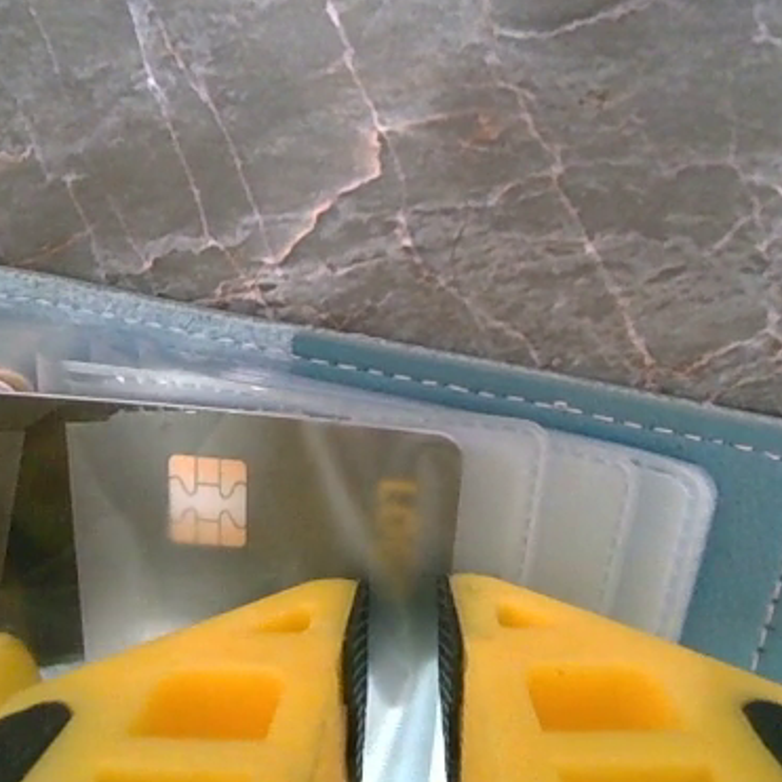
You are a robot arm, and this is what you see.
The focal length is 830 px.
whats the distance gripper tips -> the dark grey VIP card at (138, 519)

I estimate 3.2 cm.

